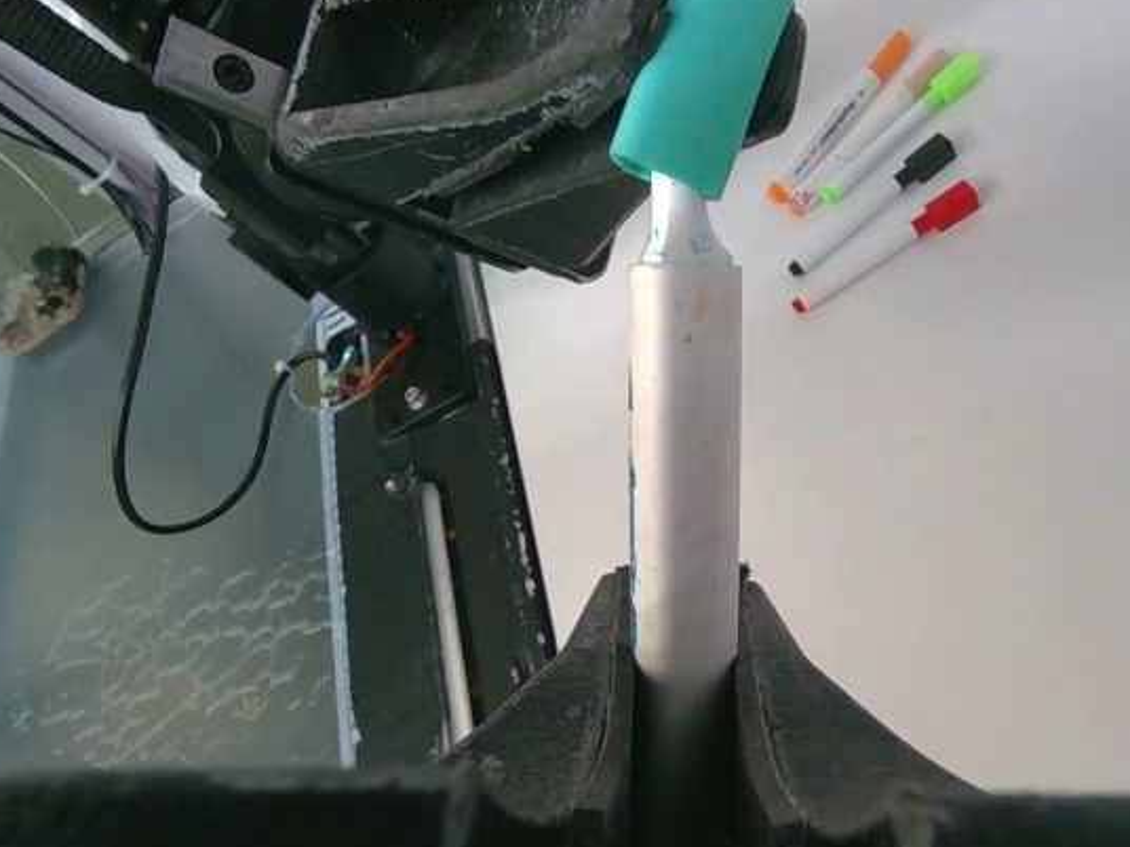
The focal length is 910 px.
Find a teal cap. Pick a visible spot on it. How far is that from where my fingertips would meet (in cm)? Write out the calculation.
Where the fingertips would meet: pixel (689, 594), depth ≈ 14.9 cm
Teal cap: pixel (705, 81), depth ≈ 9.0 cm
Forward = object depth - fingertip depth = 9.0 - 14.9 = -5.9 cm
Right of the fingertips ≈ 0.2 cm
Down from the fingertips ≈ -5.8 cm
Straight-line distance = √(forward² + right² + down²) = √((-5.9)² + 0.2² + (-5.8)²) = 8.3 cm
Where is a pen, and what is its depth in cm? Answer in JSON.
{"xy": [684, 407], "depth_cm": 9.2}
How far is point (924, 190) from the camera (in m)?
0.47
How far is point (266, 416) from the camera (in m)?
0.60
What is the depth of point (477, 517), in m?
0.50
